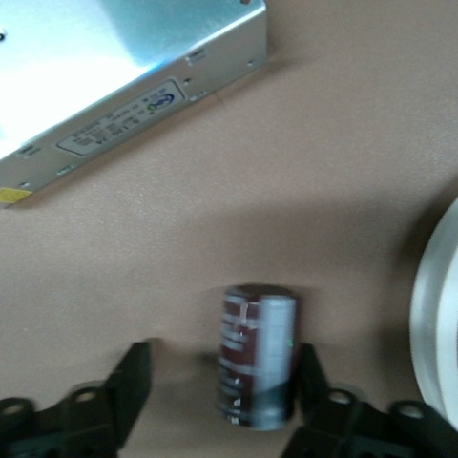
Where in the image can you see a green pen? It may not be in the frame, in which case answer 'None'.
None
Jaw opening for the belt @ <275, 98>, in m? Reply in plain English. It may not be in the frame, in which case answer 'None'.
None
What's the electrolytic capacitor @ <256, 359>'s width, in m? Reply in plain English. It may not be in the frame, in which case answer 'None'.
0.028 meters or so.
